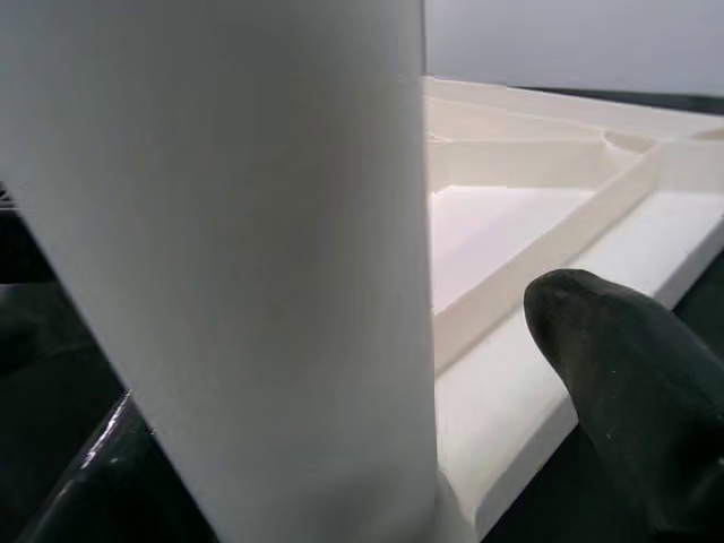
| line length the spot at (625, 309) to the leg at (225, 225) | 6.0 centimetres |
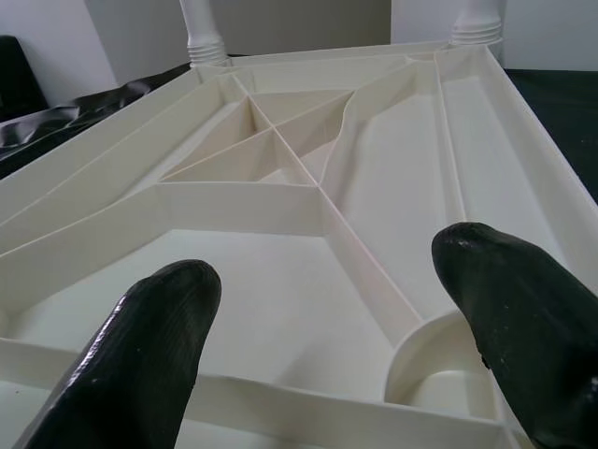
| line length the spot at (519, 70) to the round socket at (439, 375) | 36.6 centimetres |
